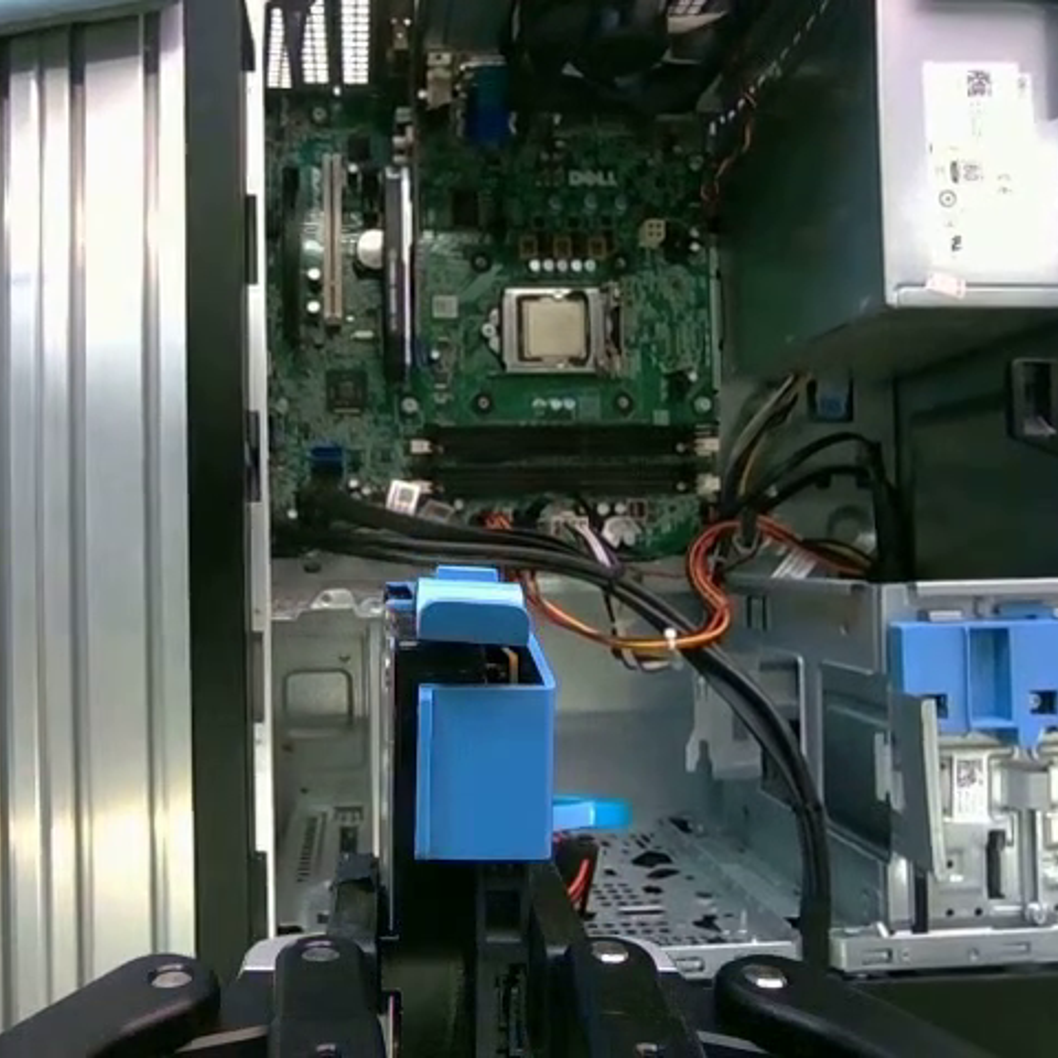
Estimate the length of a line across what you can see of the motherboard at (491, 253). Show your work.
Physical size ≈ 22.5 cm
Edge pixels: (491, 58), (491, 510)
Apparent size = 510 - 58 = 452 px
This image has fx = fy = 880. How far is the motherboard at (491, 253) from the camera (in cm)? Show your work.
Depth = focal length · physical size / apparent size = 880 · 22.5 / 452 = 43.8 cm
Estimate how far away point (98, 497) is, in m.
0.463
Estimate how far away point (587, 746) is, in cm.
47.6
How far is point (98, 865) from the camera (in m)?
0.459
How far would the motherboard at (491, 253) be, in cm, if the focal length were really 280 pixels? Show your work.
Depth = focal length · physical size / apparent size = 280 · 22.5 / 452 = 13.9 cm
